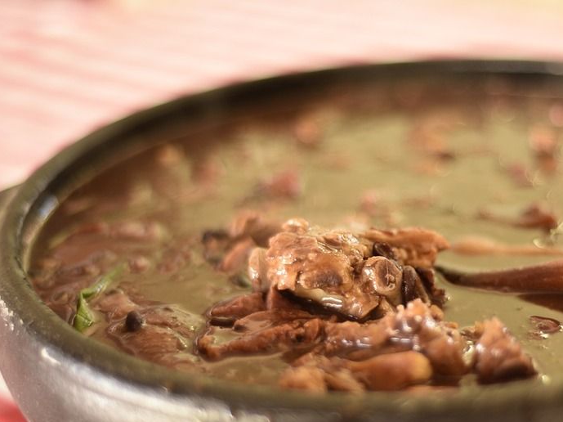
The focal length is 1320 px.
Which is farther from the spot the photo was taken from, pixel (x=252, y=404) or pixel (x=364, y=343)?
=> Pixel (x=364, y=343), I'd say.
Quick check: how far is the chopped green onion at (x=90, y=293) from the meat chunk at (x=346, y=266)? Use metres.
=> I get 0.093 m.
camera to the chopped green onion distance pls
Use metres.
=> It's about 0.443 m away.
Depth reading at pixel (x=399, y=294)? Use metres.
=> Roughly 0.416 m.
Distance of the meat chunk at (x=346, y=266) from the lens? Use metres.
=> Approximately 0.410 m.
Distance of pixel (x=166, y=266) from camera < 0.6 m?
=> yes
